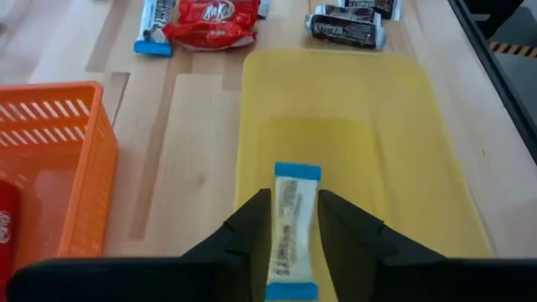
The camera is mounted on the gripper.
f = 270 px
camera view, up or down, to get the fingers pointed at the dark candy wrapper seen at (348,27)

up

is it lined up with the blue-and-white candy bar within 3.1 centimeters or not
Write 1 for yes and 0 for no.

0

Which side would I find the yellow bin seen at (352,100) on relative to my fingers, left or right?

right

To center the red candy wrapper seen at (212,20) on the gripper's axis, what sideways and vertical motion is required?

left 7 centimeters, up 9 centimeters

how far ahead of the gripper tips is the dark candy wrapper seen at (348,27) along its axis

22 centimeters

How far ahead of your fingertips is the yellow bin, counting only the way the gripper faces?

14 centimeters

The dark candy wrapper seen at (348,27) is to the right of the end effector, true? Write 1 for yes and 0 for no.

1

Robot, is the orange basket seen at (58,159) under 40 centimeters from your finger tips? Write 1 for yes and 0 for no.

1

